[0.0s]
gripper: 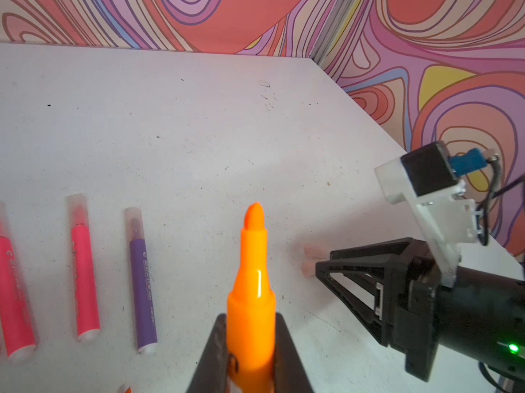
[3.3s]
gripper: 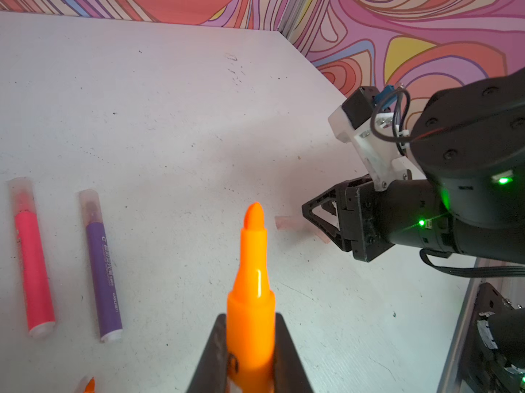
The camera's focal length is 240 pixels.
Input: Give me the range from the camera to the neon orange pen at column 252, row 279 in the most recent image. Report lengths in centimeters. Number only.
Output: 7.1
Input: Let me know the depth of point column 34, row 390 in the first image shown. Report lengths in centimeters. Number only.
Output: 16.6
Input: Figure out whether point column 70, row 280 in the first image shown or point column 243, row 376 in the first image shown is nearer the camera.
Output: point column 243, row 376 in the first image shown
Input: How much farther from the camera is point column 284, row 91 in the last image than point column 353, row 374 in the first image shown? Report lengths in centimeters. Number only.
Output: 27.5
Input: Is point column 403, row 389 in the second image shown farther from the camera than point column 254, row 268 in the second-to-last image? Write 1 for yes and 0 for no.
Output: 1
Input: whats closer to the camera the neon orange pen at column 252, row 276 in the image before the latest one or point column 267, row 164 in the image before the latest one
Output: neon orange pen at column 252, row 276 in the image before the latest one
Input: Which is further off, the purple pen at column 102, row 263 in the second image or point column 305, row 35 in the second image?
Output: point column 305, row 35 in the second image
